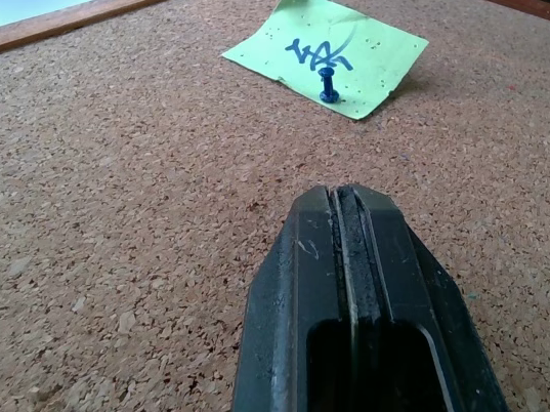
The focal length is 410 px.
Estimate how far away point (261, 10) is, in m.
0.211
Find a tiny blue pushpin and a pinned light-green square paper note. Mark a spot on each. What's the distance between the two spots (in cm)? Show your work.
Tiny blue pushpin: pixel (328, 96), depth ≈ 15.6 cm
Pinned light-green square paper note: pixel (310, 33), depth ≈ 18.2 cm
Difference in the image plane ≈ 3.4 cm
Depth difference = 18.2 - 15.6 = 2.6 cm
Distance = sqrt(difference in the image plane^2 + depth difference^2) = sqrt(3.4^2 + 2.6^2) = 4.3 cm
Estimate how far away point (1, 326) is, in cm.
8.9
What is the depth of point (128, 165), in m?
0.126
